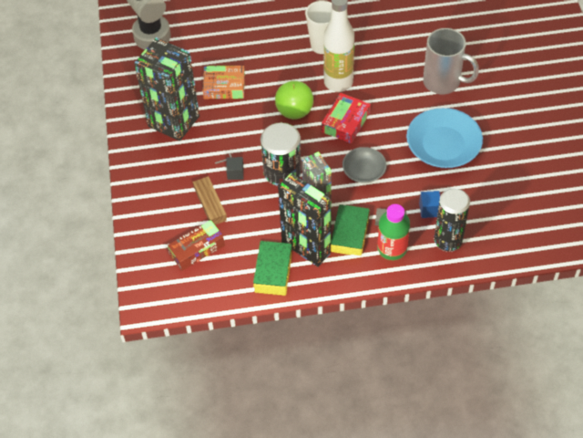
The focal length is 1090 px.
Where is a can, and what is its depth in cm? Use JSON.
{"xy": [281, 152], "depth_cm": 201.7}
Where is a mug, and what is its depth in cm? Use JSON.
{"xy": [446, 61], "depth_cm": 214.1}
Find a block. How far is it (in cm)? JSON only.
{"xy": [209, 201], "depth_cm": 206.7}
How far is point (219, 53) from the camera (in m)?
2.302
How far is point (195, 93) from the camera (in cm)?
214.5
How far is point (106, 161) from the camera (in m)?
2.957
